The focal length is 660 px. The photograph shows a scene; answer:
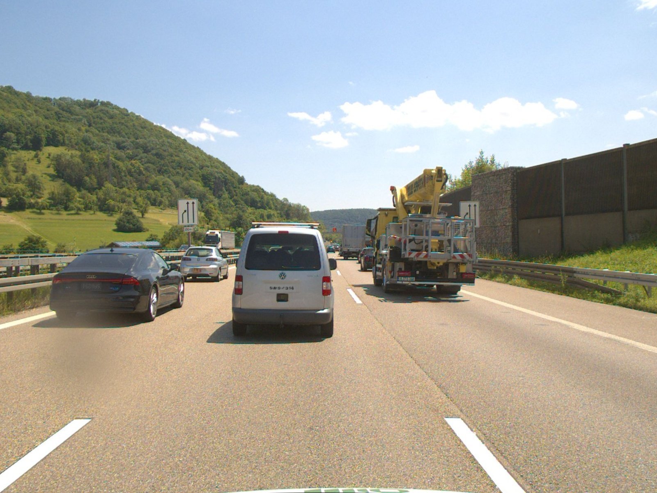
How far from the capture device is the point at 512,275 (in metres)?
29.1

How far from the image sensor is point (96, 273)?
12.1m

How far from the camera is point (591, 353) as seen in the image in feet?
31.7

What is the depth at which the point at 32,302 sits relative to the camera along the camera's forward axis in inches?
670

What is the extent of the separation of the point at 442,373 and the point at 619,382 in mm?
2019

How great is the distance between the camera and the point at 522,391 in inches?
280

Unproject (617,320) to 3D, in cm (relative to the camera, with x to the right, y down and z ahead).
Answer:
(620, 151, 1430)

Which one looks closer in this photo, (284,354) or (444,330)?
(284,354)

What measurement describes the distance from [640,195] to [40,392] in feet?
91.4

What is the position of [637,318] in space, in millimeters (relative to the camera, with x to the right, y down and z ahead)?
(6776, 1509, 14653)

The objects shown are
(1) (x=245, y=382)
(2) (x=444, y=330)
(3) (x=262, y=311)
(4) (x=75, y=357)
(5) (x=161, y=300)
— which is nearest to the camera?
(1) (x=245, y=382)

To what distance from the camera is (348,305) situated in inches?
678

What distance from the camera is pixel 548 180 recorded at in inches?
1428

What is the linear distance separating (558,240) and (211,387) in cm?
3137

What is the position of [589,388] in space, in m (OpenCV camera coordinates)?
(2.85, 1.48, 7.31)

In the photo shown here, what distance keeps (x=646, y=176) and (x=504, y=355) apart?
73.4ft

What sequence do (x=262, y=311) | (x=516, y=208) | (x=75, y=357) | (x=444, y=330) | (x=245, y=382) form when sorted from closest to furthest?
(x=245, y=382)
(x=75, y=357)
(x=262, y=311)
(x=444, y=330)
(x=516, y=208)

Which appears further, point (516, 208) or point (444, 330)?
point (516, 208)

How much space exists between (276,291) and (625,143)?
24.6m

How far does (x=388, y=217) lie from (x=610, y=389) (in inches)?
740

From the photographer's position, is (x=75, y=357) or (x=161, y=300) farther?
(x=161, y=300)

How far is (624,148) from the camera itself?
29993 mm

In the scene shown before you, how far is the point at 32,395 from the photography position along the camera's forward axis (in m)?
6.74
